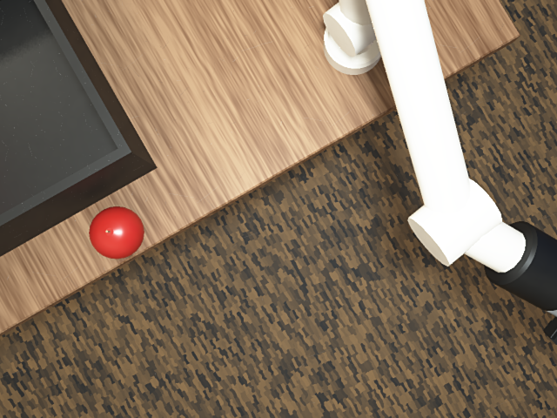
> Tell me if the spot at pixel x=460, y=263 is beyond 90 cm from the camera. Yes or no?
Yes
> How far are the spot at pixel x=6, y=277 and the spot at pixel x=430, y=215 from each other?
Roughly 53.5 cm in a straight line.
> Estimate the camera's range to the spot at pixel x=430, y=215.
It's 53.3 cm away.
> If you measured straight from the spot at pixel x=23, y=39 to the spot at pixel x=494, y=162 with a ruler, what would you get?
Somewhere around 132.0 cm.
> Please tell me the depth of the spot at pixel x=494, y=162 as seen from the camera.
Around 167.9 cm.
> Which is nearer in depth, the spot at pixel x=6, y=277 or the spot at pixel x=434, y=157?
The spot at pixel x=434, y=157 is in front.
